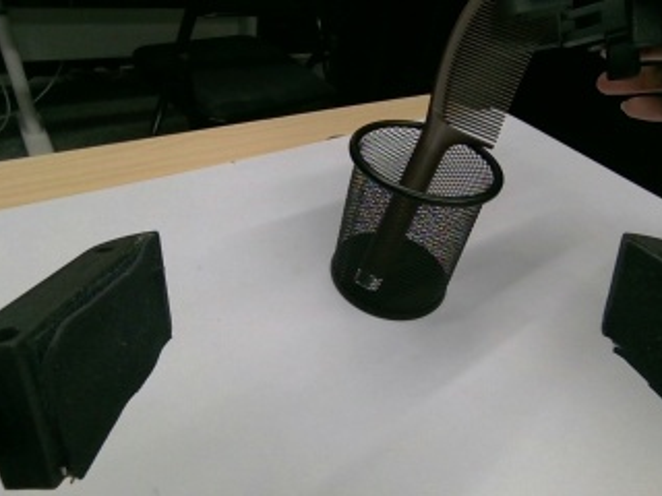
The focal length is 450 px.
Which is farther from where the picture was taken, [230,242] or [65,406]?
[230,242]

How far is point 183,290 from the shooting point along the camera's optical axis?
0.284m

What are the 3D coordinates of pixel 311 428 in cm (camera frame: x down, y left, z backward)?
(9.2, 1.0, -22.8)

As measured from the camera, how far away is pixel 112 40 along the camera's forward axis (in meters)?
1.401

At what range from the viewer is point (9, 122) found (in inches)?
61.68

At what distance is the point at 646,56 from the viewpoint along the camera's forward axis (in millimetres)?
281

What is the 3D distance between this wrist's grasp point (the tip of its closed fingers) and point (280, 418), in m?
0.152

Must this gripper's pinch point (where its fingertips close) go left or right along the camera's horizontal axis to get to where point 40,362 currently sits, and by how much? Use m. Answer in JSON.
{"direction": "left", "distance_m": 0.052}

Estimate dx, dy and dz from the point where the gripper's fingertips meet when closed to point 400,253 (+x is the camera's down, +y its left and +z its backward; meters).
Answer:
(0.001, -0.023, -0.143)

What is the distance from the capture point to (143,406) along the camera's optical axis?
22.6 cm

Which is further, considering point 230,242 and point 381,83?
point 381,83

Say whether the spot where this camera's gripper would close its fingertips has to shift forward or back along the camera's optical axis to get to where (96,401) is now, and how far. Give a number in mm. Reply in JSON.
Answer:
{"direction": "back", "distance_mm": 43}

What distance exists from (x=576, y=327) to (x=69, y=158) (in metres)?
0.436

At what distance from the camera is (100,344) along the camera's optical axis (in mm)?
69

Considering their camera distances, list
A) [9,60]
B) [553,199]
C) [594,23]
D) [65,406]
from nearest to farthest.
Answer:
[65,406], [594,23], [553,199], [9,60]

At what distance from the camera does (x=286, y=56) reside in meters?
1.213

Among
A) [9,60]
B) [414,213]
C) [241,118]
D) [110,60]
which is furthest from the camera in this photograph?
[110,60]

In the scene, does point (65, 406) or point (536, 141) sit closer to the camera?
point (65, 406)

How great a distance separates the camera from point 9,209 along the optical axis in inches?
12.50

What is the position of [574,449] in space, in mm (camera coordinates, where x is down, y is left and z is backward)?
(110, -133, -236)

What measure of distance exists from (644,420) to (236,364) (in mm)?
242

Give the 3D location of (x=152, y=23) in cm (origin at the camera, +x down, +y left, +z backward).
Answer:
(-69.0, 54.7, -140.9)

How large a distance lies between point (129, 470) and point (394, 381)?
13.7 cm

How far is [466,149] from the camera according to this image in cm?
27.8

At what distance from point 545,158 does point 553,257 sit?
0.608 ft

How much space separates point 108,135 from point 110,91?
33.3cm
